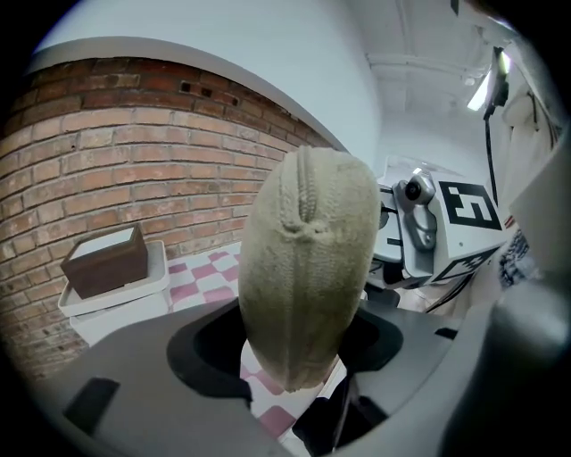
### What's the distance from my viewpoint to the spot at (302,332)?
Somewhere near 62 mm.

### Who is nearer to the camera, the spot at (230,136) or the spot at (244,193)?
I'd say the spot at (230,136).

### depth of the spot at (229,211)
I'd estimate 572 mm.

### closer to camera: the spot at (302,317) or the spot at (180,145)?
Closer: the spot at (302,317)

### The spot at (345,327) — depth?
I'd say 61 mm.

### The spot at (229,211) from the spot at (244,193), distance?
I get 109 mm.

